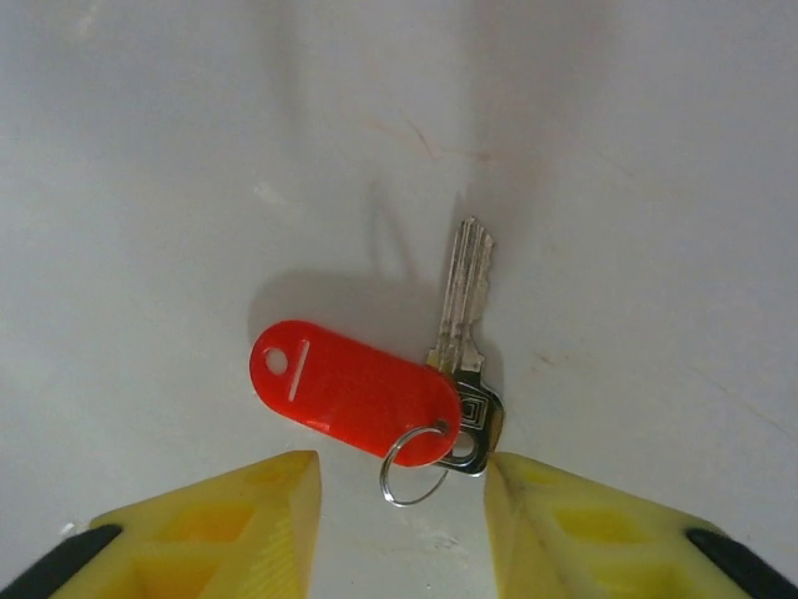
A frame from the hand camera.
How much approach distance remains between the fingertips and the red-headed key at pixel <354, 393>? approximately 1.6 centimetres
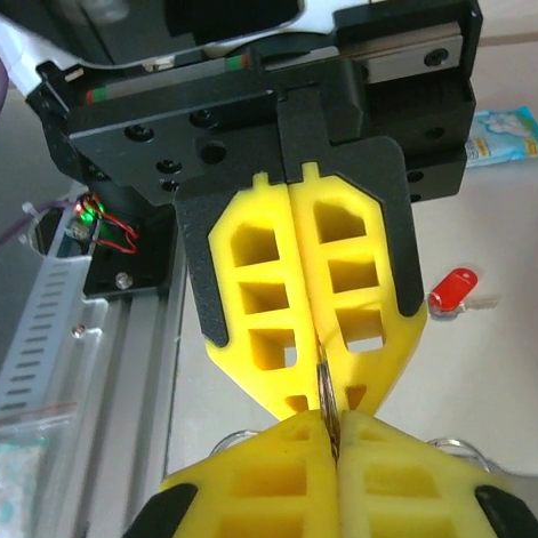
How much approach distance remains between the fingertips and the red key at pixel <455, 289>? approximately 23.8 centimetres
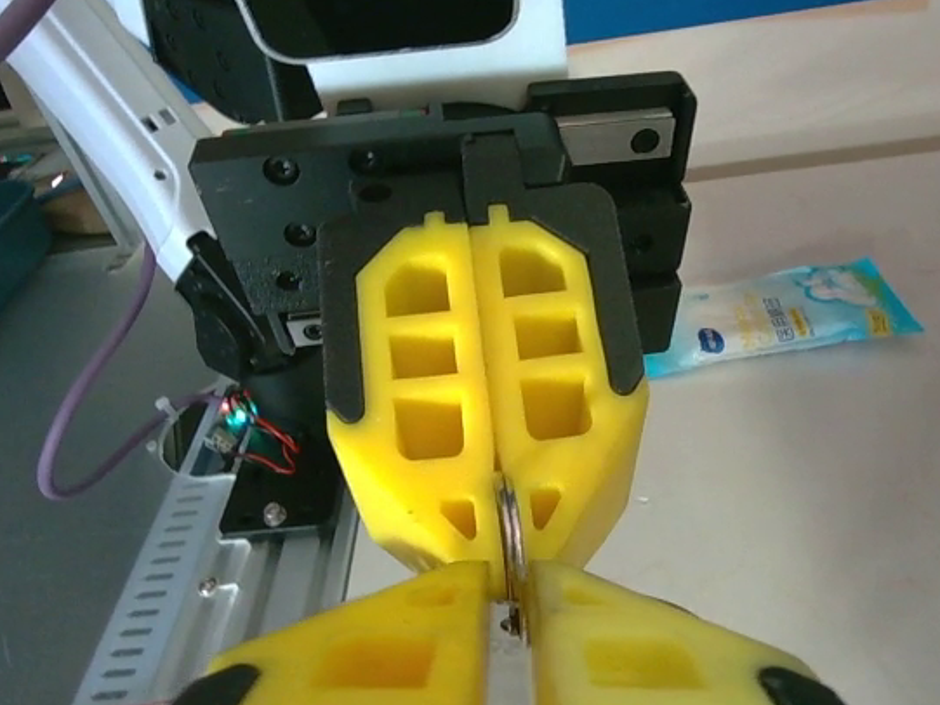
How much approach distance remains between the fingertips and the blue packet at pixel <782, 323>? approximately 34.3 centimetres
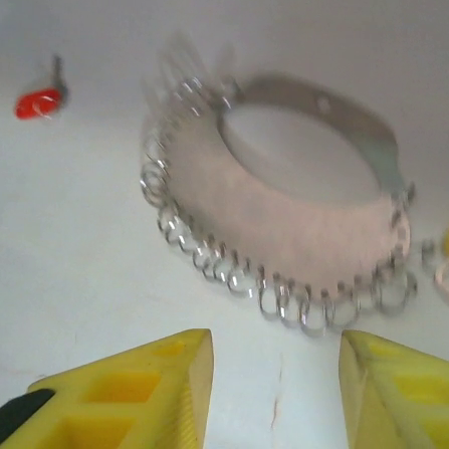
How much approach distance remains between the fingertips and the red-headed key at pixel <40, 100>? approximately 25.4 centimetres
